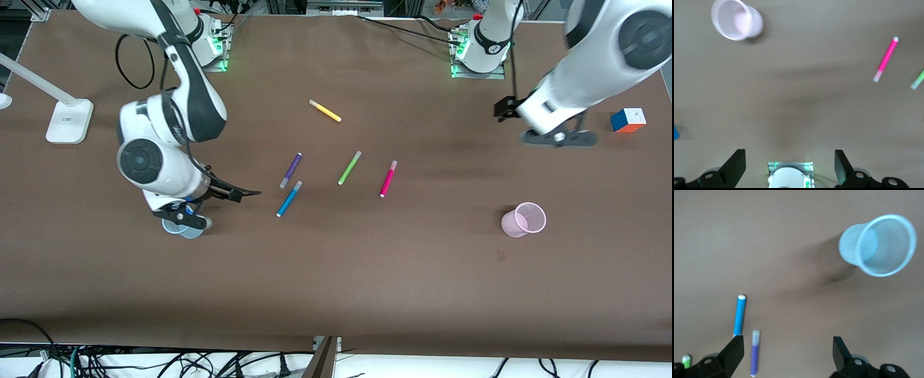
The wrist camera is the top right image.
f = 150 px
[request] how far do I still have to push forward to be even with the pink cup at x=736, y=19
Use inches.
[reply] I'd say 10.9 in.
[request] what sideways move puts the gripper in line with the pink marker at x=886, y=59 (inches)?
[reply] Maybe 10.3 in right.
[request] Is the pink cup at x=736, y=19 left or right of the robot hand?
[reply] Confirmed: left.
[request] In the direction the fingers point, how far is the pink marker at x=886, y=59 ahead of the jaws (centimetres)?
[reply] Around 29.3 cm to go.
